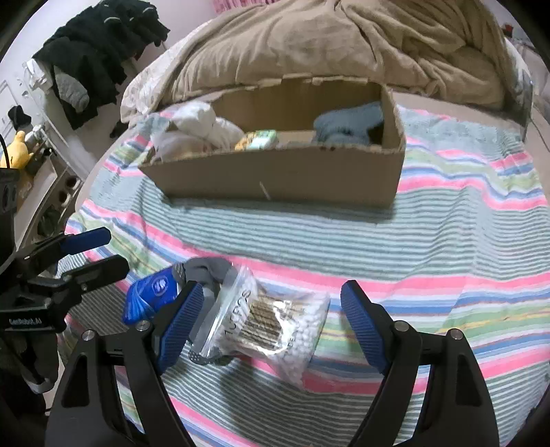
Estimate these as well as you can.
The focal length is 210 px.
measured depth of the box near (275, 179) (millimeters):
166
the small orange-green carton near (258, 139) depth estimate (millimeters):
207
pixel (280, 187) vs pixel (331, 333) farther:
pixel (280, 187)
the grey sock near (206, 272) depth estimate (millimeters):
177
